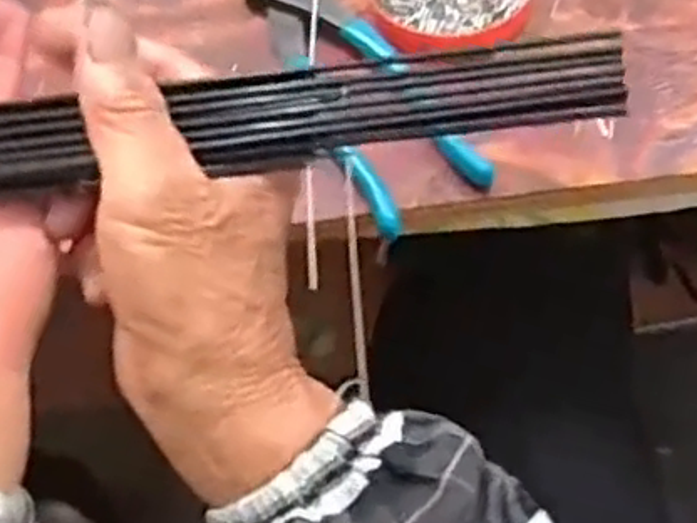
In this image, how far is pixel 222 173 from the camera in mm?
292

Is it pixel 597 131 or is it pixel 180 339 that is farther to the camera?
pixel 597 131

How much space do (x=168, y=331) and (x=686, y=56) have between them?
0.271 metres

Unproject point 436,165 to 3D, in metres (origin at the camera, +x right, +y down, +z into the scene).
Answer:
(0.037, -0.041, 0.404)

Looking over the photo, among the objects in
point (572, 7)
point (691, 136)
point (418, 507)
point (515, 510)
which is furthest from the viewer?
point (572, 7)

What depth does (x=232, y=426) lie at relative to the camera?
0.280 m

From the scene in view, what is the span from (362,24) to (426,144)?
0.074 metres

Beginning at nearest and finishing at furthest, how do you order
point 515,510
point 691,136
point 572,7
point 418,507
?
point 418,507 < point 515,510 < point 691,136 < point 572,7

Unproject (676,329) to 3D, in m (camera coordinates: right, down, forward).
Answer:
(0.410, 0.085, 1.189)

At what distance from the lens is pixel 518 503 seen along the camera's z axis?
0.320 meters

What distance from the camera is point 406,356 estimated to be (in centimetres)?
59.8

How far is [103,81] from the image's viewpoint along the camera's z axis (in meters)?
0.280

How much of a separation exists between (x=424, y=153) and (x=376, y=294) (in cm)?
18.0

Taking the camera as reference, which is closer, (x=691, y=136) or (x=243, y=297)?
(x=243, y=297)

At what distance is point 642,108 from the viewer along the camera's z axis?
0.406m

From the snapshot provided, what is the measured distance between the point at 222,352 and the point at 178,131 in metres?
0.066

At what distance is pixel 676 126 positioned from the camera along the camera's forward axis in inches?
15.77

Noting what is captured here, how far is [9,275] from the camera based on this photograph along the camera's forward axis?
28.6cm

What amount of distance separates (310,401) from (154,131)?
0.090m

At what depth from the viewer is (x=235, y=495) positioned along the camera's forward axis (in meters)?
0.285

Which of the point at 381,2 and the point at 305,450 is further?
the point at 381,2

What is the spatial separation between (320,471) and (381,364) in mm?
319

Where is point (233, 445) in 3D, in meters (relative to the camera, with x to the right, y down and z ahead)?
(-0.032, 0.051, 0.281)
